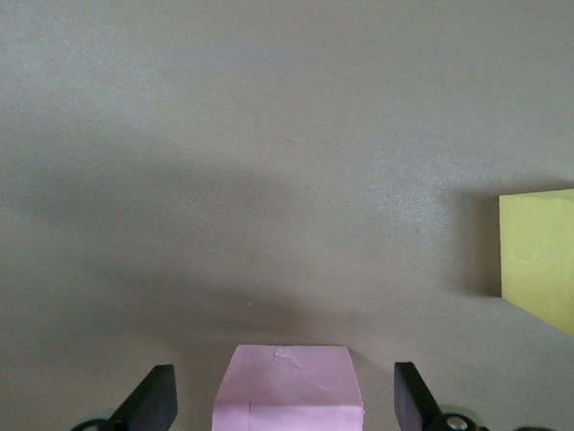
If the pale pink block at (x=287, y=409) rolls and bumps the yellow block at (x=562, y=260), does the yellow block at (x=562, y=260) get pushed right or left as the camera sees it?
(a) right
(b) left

(a) right

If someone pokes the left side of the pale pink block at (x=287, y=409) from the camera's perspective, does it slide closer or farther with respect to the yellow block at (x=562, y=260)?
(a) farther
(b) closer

(b) closer

